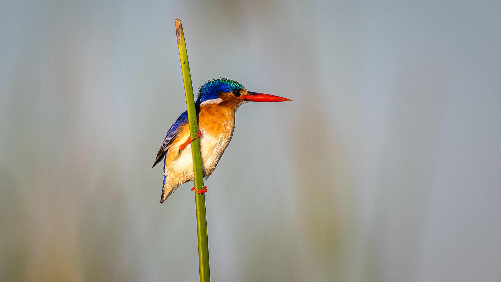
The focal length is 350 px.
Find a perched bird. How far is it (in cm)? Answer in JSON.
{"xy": [209, 133], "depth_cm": 21.9}
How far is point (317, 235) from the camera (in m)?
0.249
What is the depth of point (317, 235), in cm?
24.9
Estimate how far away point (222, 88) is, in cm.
24.3
